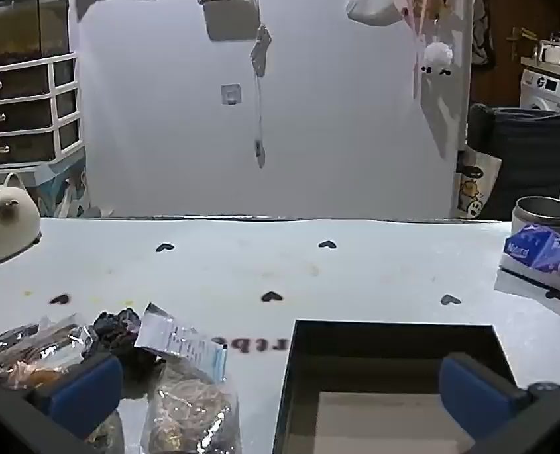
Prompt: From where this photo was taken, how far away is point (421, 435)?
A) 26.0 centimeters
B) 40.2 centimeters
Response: B

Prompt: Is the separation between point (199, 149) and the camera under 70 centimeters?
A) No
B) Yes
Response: A

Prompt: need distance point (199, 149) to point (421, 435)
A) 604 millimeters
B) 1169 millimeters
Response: B

